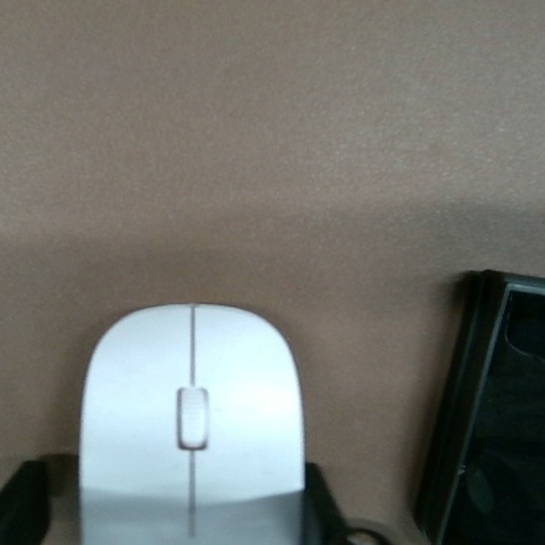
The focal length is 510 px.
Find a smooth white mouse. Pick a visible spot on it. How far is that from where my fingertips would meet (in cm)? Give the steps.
Where the fingertips would meet: pixel (170, 501), depth ≈ 16.4 cm
Smooth white mouse: pixel (193, 430), depth ≈ 12.0 cm
Forward = object depth − fingertip depth = 12.0 − 16.4 = -4.4 cm
Right of the fingertips ≈ 0.8 cm
Down from the fingertips ≈ -3.3 cm
Straight-line distance = √(forward² + right² + down²) = √((-4.4)² + 0.8² + (-3.3)²) = 5.6 cm
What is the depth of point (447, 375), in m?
0.142
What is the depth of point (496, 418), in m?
0.132
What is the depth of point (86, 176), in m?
0.134
